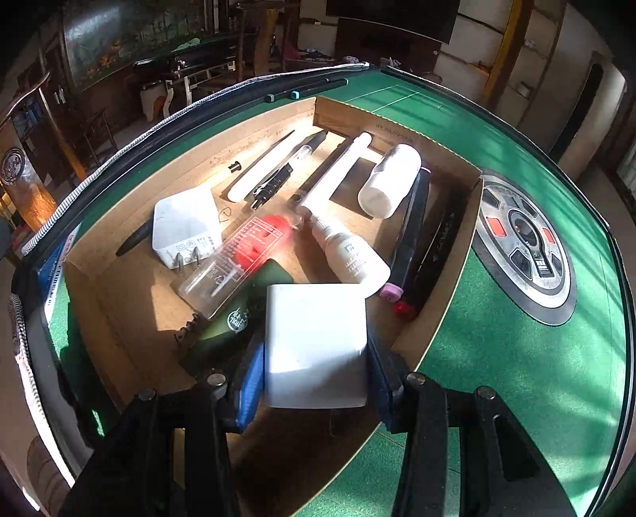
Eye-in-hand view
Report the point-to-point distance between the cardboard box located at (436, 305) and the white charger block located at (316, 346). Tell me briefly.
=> Somewhere around 7.0 cm.
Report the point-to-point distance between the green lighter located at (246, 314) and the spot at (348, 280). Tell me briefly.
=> Somewhere around 5.8 cm.
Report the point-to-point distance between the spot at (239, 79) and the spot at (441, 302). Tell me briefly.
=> Somewhere around 141.5 cm.
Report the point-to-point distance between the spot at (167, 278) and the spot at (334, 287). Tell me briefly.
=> Somewhere around 11.2 cm.
